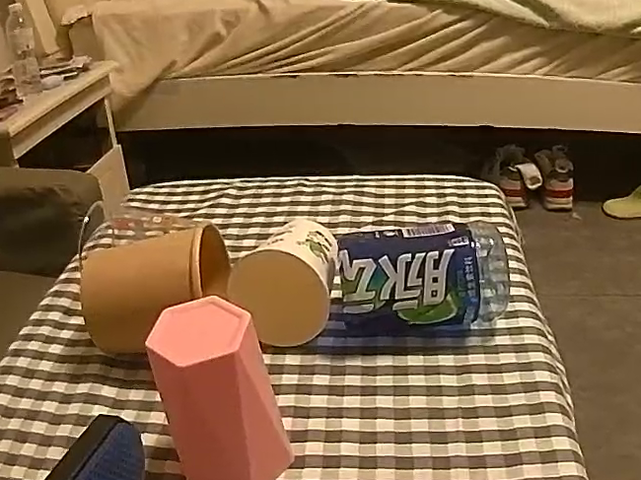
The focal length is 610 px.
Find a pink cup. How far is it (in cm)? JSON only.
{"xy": [228, 429], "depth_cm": 27.7}
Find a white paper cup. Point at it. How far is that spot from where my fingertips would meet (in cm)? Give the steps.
Where the fingertips would meet: at (404, 415), depth ~ 12.9 cm
White paper cup: at (282, 282), depth ~ 38.8 cm
Forward = object depth - fingertip depth = 38.8 - 12.9 = 25.9 cm
Right of the fingertips ~ -7.7 cm
Down from the fingertips ~ -1.4 cm
Straight-line distance = sqrt(forward**2 + right**2 + down**2) = sqrt(25.9**2 + (-7.7)**2 + (-1.4)**2) = 27.1 cm
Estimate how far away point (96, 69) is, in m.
1.329
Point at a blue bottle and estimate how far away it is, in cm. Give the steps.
Location: (430, 277)
Edge pixels: (336, 278), (508, 278)
Size in the image = 508 - 336 = 172 px
Real size ~ 11.2 cm
Distance from the camera = focal length * real size / size in the image = 610 * 11.2 / 172 = 39.7 cm
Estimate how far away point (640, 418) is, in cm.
100.8
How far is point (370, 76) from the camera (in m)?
1.470
